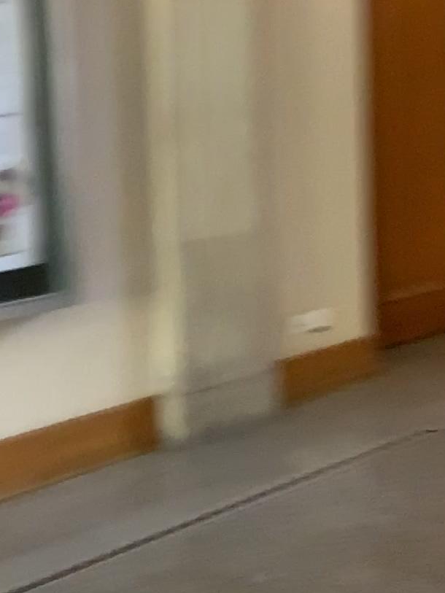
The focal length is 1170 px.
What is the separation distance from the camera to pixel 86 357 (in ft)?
16.6

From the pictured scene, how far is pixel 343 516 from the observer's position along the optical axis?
4.37 m

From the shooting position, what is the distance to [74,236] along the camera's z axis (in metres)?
4.92

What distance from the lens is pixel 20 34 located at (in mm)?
4587
